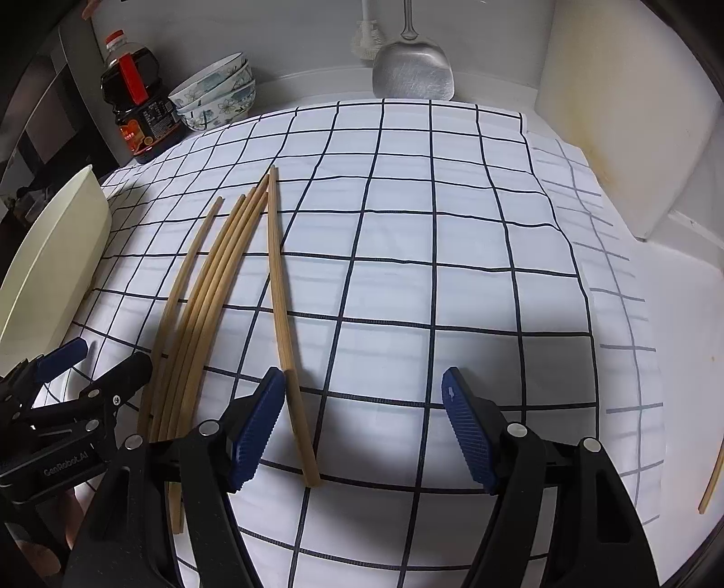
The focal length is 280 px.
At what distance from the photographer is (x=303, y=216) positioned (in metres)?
0.180

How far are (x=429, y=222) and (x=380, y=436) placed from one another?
0.420 feet

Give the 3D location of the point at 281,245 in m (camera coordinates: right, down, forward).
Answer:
(-0.052, -0.041, 0.170)

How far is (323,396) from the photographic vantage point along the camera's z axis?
0.406 ft

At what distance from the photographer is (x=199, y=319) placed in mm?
145

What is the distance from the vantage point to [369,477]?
0.104m

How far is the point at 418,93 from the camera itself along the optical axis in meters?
0.232

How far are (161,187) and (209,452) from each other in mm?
320

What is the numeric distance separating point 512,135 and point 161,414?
35.6cm

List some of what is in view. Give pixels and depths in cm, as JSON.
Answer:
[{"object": "chopsticks", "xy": [217, 289], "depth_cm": 15.3}]

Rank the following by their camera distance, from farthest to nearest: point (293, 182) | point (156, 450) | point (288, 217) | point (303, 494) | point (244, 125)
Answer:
point (244, 125), point (293, 182), point (288, 217), point (303, 494), point (156, 450)

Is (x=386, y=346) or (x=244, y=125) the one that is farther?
(x=244, y=125)

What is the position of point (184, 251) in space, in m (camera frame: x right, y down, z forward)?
(-0.138, -0.044, 0.180)

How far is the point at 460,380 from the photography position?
0.345 ft

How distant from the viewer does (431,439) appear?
0.110 metres

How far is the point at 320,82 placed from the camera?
0.302 metres

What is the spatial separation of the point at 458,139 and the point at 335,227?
0.495 feet

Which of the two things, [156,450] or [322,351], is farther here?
[322,351]
